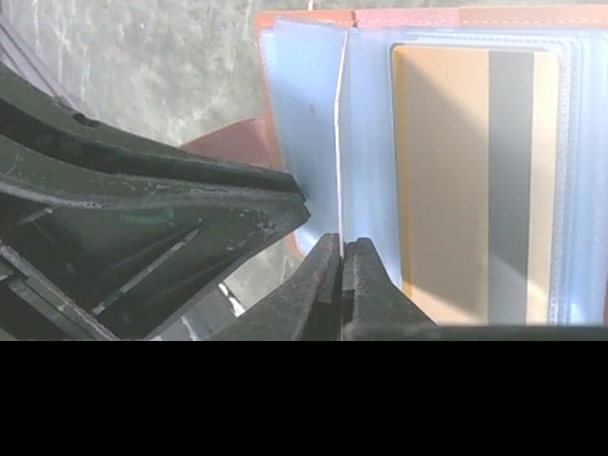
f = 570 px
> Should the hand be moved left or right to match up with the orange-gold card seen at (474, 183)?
right
